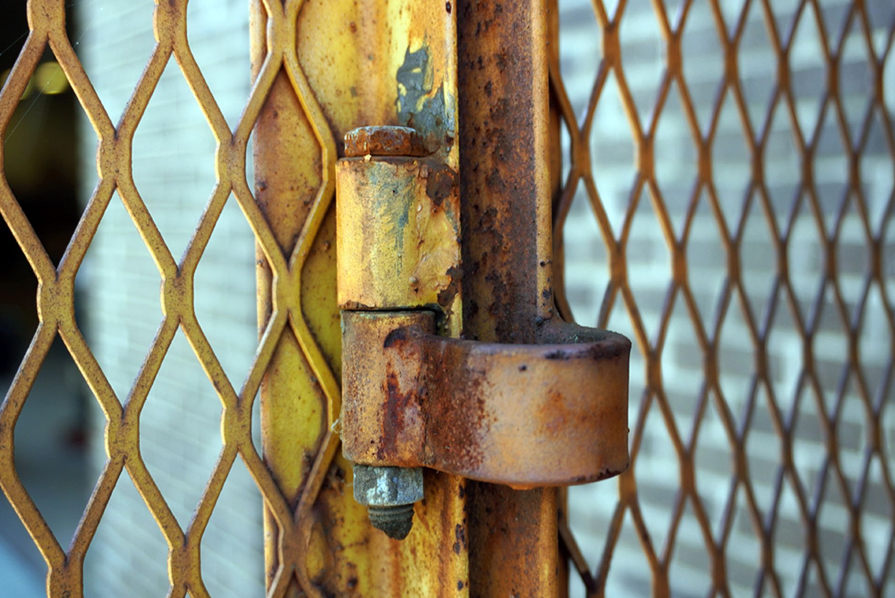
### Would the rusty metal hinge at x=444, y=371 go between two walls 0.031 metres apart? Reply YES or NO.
NO

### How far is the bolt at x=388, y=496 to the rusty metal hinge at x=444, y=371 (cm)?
3.9 centimetres

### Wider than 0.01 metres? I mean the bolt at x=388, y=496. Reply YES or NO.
YES

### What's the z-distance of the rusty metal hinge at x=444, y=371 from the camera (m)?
0.297 metres

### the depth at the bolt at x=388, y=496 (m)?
0.303 metres

